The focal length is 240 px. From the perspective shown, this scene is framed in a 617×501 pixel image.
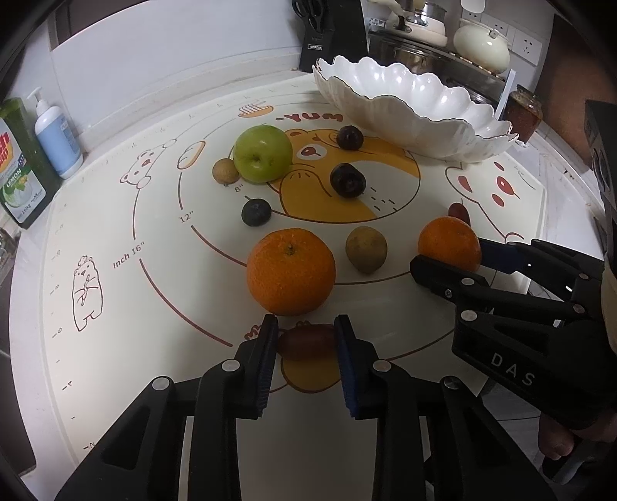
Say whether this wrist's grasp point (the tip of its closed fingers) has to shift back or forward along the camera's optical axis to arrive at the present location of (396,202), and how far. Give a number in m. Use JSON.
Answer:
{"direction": "forward", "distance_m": 0.056}

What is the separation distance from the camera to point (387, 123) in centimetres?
18.3

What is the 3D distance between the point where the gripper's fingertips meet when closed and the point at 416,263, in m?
0.078

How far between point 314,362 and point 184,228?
0.447 ft

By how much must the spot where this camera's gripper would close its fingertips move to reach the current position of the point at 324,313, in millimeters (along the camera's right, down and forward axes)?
(11, -5, 5)

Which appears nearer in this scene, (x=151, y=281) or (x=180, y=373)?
(x=180, y=373)

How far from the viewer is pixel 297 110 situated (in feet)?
0.921

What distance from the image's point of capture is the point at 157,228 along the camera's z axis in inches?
6.56

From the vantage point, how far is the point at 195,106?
1.011ft

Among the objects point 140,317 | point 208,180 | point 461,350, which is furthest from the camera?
point 208,180

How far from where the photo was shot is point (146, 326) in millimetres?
125

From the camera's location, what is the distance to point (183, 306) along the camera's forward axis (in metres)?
0.134

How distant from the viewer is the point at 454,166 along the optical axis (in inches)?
9.01

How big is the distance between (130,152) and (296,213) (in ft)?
0.903

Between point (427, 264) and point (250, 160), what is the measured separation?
5.64 inches

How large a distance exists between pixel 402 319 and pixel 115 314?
0.196m

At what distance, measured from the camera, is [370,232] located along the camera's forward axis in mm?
141

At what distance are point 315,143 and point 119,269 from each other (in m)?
0.223

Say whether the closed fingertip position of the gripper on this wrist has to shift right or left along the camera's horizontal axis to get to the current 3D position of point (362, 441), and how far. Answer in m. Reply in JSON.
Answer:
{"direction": "right", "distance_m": 0.030}

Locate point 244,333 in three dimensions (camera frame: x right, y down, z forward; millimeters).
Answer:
(-35, 41, 128)

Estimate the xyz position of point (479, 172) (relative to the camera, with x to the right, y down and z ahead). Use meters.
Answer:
(0.225, -0.116, 0.231)

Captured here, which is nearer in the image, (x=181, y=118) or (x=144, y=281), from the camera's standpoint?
(x=144, y=281)

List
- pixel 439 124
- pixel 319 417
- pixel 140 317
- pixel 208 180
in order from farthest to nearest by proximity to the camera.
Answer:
pixel 208 180 → pixel 439 124 → pixel 140 317 → pixel 319 417

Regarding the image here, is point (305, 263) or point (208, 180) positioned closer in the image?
point (305, 263)

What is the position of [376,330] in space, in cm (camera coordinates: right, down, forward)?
(4.1, 4.0, 13.0)

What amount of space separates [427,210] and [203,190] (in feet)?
0.647

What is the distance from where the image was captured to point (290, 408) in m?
0.107
